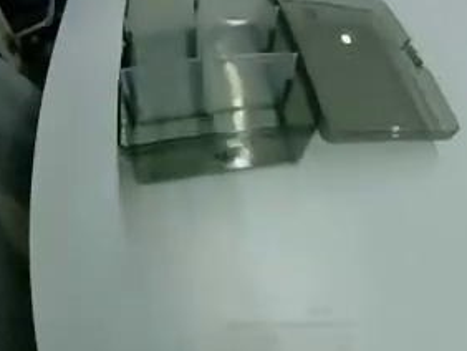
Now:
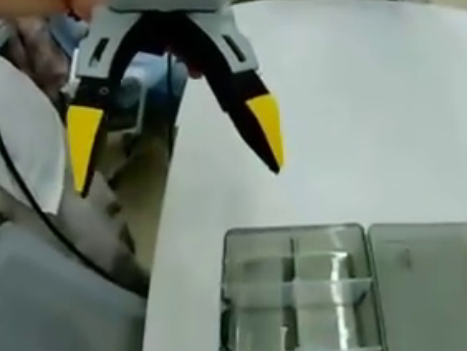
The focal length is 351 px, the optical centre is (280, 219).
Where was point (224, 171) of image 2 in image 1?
out of view
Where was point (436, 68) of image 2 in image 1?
out of view
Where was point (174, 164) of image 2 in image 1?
out of view
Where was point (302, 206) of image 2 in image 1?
out of view
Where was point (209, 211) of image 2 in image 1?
[108, 4]
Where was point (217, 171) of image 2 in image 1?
out of view
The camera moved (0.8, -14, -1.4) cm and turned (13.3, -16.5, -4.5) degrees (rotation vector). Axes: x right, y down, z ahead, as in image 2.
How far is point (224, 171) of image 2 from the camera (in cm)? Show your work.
In image 1: out of view, so can't triangulate
Depth ≈ 38.7 cm
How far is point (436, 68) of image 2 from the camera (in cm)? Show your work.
In image 1: out of view, so can't triangulate
Depth ≈ 49.8 cm
